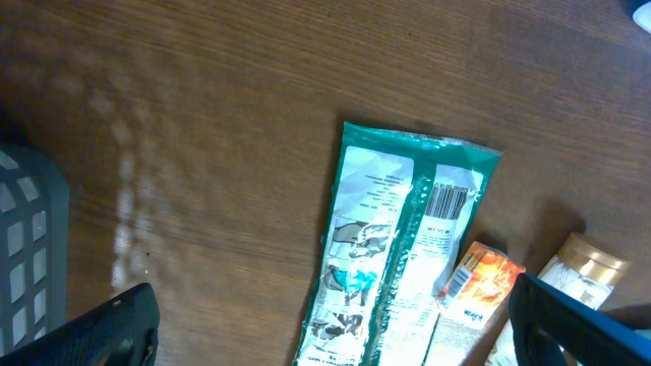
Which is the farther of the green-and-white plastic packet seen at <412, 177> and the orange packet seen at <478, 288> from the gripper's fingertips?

The orange packet.

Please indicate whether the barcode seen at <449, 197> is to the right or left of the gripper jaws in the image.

Right.

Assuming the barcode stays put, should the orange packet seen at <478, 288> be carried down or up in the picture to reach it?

Up.

